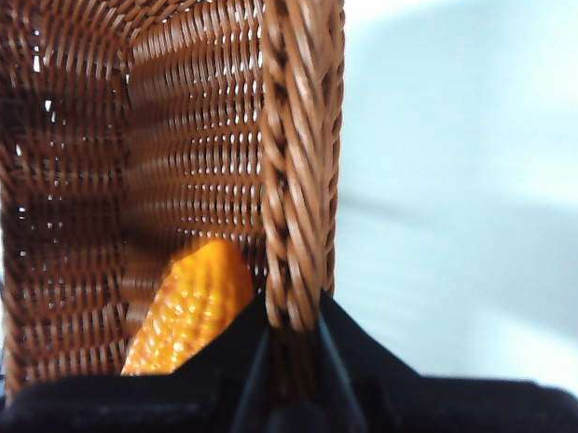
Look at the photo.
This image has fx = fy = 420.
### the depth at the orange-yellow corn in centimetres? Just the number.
16.5

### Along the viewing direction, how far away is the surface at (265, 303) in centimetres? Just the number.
11.4

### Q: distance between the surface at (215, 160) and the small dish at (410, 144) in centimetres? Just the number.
no small dish in this image

